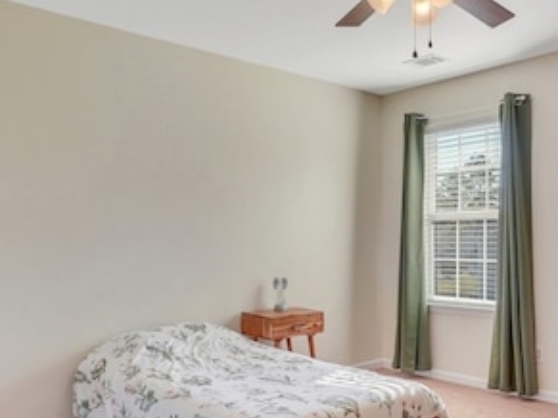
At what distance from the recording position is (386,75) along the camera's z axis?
14.2ft

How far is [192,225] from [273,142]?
91cm

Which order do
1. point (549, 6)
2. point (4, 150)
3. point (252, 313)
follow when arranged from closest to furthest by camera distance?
1. point (549, 6)
2. point (4, 150)
3. point (252, 313)

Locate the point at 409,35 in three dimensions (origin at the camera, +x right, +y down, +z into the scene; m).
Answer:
(0.85, -1.11, 3.40)

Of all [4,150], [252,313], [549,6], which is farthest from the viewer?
[252,313]

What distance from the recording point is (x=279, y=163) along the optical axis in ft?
14.3

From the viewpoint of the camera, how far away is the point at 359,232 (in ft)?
15.7

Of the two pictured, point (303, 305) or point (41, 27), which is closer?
point (41, 27)

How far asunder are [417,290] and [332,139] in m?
1.48

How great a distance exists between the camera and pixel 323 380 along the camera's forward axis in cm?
269

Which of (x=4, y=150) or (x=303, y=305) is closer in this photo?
(x=4, y=150)

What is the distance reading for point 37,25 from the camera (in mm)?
3531

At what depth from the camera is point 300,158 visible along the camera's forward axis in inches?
176

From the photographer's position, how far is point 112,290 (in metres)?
3.65

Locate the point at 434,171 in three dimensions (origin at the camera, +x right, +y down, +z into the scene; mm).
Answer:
(1356, -327, 4520)

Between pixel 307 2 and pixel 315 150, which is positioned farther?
pixel 315 150

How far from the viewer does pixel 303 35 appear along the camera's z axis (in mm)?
3590

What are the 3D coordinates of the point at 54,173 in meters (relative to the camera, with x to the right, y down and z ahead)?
(-1.24, -0.19, 3.54)

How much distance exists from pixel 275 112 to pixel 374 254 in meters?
1.55

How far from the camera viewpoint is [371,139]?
4.90m

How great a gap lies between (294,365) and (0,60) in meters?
2.32

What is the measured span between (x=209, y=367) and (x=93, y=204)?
1.27m

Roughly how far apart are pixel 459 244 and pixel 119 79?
8.98 ft
